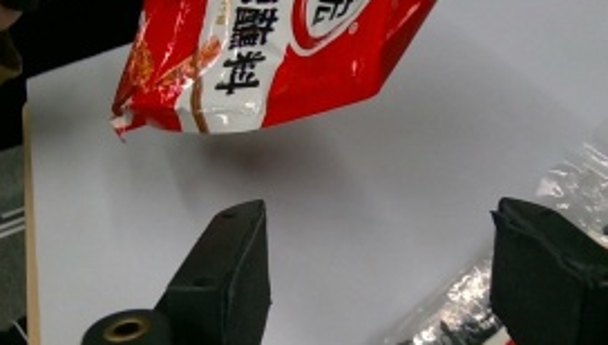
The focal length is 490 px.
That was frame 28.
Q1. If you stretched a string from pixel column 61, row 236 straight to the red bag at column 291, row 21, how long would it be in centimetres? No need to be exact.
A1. approx. 20cm

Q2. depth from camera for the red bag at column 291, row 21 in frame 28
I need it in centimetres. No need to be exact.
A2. approx. 26cm

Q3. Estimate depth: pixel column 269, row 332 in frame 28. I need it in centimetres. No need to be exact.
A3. approx. 24cm

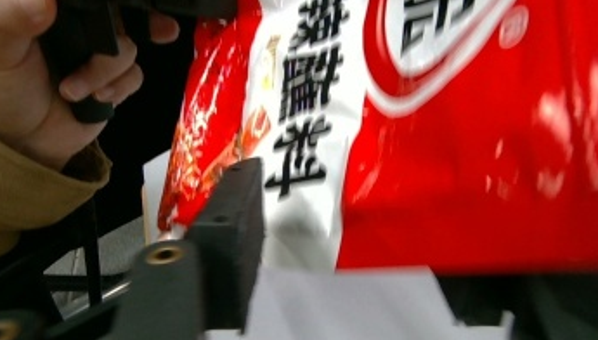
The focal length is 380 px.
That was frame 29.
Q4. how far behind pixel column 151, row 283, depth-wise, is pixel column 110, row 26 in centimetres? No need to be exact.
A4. approx. 13cm

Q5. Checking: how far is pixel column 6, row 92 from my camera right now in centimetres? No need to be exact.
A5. approx. 21cm

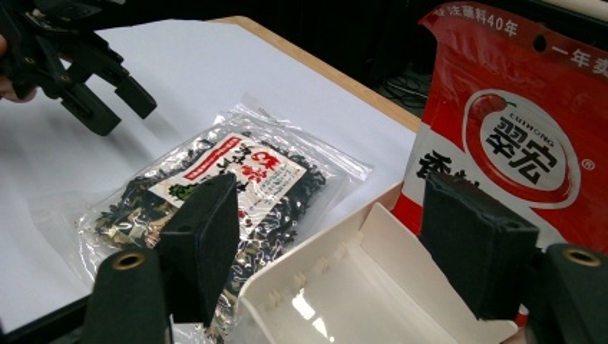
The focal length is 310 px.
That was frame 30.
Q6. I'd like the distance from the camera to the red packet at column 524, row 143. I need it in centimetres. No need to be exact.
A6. approx. 18cm

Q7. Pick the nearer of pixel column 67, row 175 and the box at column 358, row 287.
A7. the box at column 358, row 287

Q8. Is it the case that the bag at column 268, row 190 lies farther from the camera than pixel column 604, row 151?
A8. yes

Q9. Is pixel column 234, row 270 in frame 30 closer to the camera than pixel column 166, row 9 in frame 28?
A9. yes

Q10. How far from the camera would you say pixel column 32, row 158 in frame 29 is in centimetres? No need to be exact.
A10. approx. 25cm

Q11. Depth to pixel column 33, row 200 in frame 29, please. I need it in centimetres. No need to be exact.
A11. approx. 26cm

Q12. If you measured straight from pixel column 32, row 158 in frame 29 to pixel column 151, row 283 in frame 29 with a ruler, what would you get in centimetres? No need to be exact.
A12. approx. 24cm

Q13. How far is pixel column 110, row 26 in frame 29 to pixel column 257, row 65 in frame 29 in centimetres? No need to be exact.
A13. approx. 9cm

